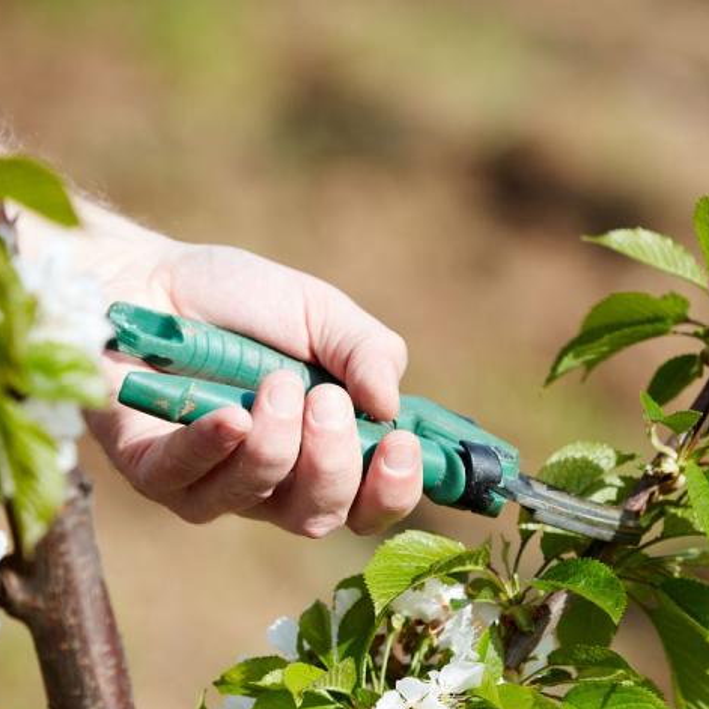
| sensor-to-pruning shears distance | 82 cm |
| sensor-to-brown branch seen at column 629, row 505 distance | 72 cm |
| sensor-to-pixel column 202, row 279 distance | 93 cm |
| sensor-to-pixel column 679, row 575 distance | 72 cm |
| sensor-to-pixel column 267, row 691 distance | 66 cm |
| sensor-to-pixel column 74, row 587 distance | 55 cm |
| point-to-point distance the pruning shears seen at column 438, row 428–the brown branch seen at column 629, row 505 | 12 cm |
